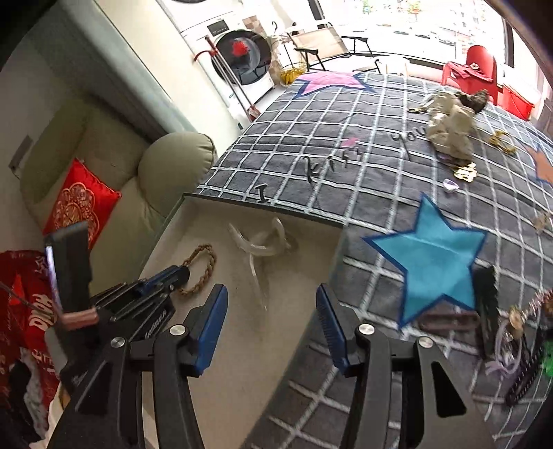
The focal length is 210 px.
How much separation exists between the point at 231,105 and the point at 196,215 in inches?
44.41

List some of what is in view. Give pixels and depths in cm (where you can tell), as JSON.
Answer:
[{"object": "grey checked blanket", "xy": [311, 121], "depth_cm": 29.5}, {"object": "crumpled cream spotted cloth", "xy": [449, 127]}]

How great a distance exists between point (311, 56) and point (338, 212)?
1.408 m

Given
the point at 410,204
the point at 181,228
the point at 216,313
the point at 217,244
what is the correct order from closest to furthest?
the point at 216,313 < the point at 410,204 < the point at 217,244 < the point at 181,228

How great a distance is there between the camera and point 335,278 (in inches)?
6.87

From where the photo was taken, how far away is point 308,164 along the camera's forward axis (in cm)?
24.7

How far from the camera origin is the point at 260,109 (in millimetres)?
1489

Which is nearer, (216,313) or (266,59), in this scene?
(216,313)

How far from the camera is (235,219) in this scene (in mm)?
222

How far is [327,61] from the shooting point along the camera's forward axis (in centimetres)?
110.0

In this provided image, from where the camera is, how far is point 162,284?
18.6cm

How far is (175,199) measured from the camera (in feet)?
1.620

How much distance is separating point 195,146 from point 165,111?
1.348ft

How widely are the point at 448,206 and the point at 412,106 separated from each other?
0.204 meters

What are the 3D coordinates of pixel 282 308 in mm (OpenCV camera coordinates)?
(10, 62, 175)

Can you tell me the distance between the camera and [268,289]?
7.39 inches

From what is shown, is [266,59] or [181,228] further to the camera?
[266,59]

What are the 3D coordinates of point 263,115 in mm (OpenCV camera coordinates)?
(-13, -224, 352)
